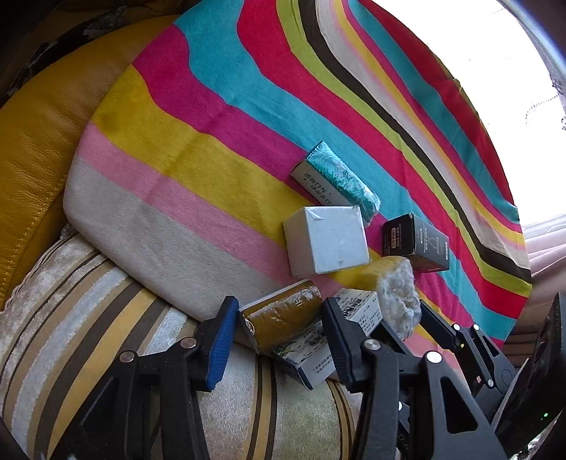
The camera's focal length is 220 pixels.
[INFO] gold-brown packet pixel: (283, 318)
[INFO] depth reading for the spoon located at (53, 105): No spoon in view.
